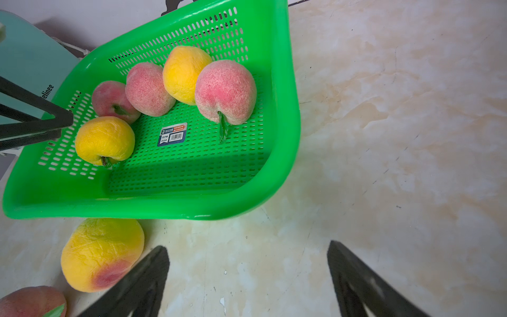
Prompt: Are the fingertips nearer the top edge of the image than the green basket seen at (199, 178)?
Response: No.

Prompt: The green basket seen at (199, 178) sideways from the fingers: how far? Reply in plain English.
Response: To line the gripper up with the green basket seen at (199, 178), it needs to move 7.0cm to the left.

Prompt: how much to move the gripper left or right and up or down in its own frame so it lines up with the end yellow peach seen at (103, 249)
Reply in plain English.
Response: In the gripper's own frame, pointing the fingers straight at the end yellow peach seen at (103, 249) calls for a shift of 15.7cm to the left and 8.3cm down.

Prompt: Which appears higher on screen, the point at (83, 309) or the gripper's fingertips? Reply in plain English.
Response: The gripper's fingertips are higher in the image.

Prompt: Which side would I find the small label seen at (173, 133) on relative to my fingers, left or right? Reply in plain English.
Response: Relative to my fingers, the small label seen at (173, 133) is on my left.

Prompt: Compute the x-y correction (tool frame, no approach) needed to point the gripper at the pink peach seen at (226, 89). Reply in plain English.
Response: The alignment correction needed for the pink peach seen at (226, 89) in the gripper's frame is 2.7cm to the left and 5.8cm up.

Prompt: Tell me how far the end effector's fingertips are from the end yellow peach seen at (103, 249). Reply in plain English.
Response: The separation between the fingertips and the end yellow peach seen at (103, 249) measures 18.8cm.

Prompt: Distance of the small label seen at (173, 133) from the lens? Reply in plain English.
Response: In this image, the depth of the small label seen at (173, 133) is roughly 29.9cm.

